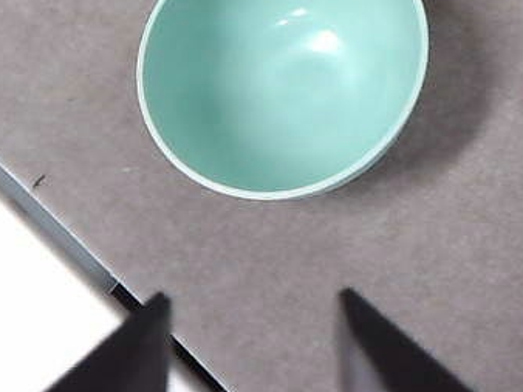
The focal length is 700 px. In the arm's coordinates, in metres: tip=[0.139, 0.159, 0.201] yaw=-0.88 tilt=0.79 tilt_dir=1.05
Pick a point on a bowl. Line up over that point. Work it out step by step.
Bowl: at (284, 56)
Where the gripper would land: (393, 368)
Error right in the picture ≈ -0.042 m
Error up in the picture ≈ 0.142 m
Picture right, in the arm's axes = (cos(yaw), sin(yaw)) = (cos(-0.88), sin(-0.88)) = (0.637, -0.771)
Picture up, in the arm's axes = (-sin(yaw), cos(yaw)) = (0.771, 0.637)
Move = error right * picture right + error up * picture up = -0.042 * (0.637, -0.771) + 0.142 * (0.771, 0.637) = (0.083, 0.123) m
Goal = tip + move = (0.139, 0.159) + (0.083, 0.123) = (0.222, 0.282) m
Length of the move = sqrt(0.083^2 + 0.123^2) = 0.148 m
Lined up before the move (within 0.02 m)? 0.148 >= 0.02, so no
